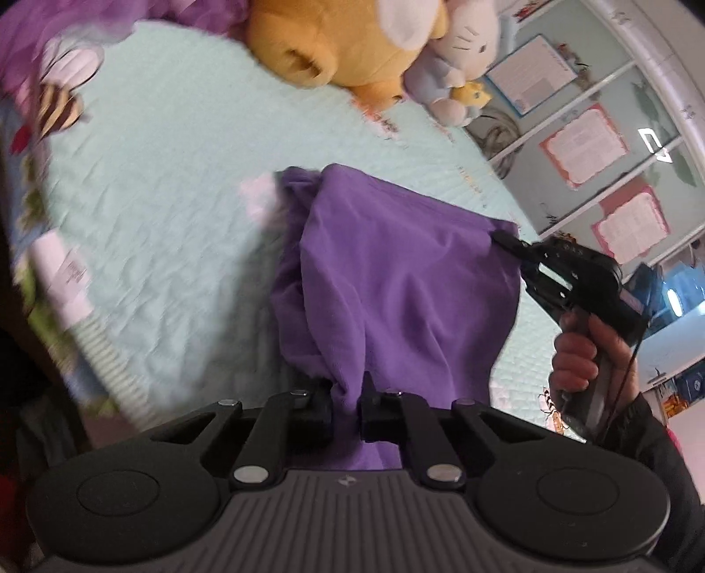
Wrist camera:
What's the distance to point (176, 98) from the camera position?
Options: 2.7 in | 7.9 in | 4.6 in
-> 7.9 in
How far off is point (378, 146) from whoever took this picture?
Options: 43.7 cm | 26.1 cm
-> 43.7 cm
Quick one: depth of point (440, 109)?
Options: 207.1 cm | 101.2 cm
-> 101.2 cm
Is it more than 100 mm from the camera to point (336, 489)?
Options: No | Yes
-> No
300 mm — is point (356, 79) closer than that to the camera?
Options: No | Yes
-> No
